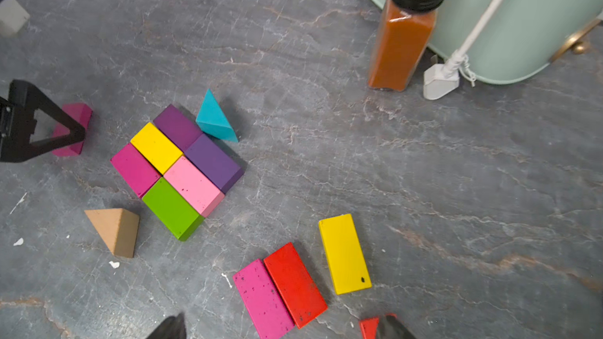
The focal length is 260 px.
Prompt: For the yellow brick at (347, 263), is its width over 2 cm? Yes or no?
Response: yes

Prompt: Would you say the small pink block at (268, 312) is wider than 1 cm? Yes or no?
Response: yes

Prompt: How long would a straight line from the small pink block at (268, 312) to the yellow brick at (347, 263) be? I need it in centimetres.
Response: roughly 7.6 cm

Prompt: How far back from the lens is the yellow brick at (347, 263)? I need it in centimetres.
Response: roughly 22.7 cm

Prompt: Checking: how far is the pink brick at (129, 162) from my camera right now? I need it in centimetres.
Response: roughly 28.4 cm

